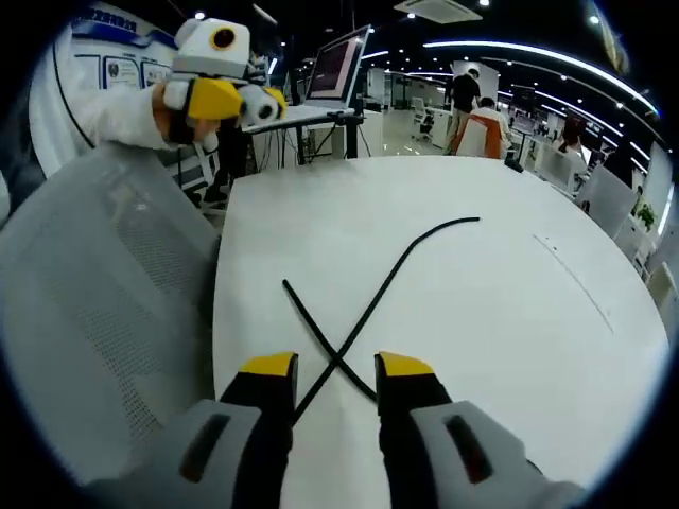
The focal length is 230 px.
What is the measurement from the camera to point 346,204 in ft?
1.31

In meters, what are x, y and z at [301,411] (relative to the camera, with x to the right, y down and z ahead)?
(-0.032, 0.132, 0.152)

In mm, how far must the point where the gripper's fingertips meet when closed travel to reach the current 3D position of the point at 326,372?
70

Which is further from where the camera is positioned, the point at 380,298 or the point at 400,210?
the point at 400,210

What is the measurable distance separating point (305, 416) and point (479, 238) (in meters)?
0.35

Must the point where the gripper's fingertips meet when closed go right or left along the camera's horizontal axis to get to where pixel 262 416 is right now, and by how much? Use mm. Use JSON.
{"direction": "left", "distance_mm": 30}

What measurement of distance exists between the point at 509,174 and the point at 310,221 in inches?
30.35

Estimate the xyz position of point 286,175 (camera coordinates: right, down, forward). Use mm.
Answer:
(-131, -199, 522)

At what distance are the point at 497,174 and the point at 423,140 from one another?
3755mm

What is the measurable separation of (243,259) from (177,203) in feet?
0.46

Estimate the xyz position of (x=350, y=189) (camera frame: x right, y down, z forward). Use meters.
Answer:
(0.023, -0.136, 0.448)

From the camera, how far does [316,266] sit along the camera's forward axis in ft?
0.93

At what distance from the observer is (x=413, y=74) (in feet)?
12.41

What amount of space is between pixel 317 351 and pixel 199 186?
1.68 metres

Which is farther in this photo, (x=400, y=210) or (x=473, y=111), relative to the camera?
(x=473, y=111)

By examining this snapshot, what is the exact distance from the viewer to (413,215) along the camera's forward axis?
37.0cm

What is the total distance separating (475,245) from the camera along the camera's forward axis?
308 mm

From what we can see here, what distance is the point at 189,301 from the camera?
23.1 centimetres

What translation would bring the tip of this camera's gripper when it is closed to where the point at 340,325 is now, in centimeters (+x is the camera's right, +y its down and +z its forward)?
(-0.3, 0.9, 9.4)

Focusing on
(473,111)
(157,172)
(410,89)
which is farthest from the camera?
(410,89)

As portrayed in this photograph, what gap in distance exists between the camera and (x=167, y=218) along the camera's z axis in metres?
0.24

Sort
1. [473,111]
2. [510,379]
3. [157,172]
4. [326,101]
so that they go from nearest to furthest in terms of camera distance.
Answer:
[510,379], [157,172], [326,101], [473,111]

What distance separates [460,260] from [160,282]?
0.39 meters

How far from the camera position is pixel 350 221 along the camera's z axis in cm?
36.0

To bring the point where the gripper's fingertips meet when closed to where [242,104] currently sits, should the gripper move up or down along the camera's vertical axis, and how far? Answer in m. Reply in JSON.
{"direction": "up", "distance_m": 0.146}

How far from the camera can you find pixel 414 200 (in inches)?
16.17
